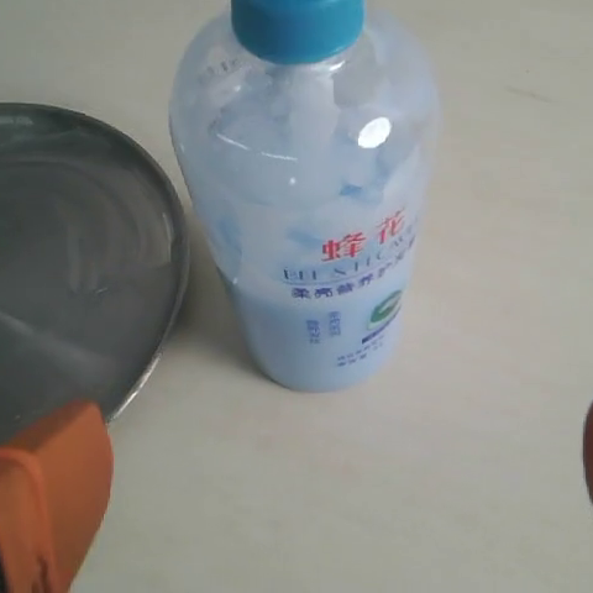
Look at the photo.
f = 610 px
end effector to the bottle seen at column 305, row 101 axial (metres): 0.079
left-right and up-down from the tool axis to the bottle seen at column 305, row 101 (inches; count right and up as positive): (-0.4, 2.3)
